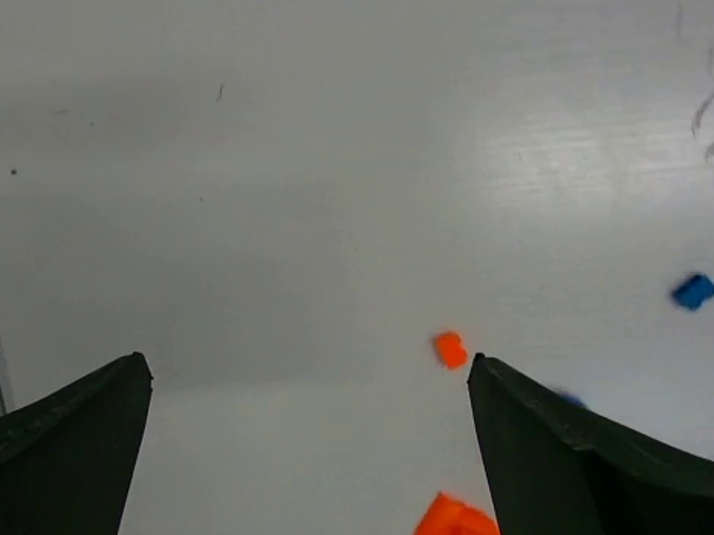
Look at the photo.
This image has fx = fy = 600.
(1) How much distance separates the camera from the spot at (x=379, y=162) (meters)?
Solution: 0.281 meters
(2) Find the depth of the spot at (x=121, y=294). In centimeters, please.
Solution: 29.3 centimeters
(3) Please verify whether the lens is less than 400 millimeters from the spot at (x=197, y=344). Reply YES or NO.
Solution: YES
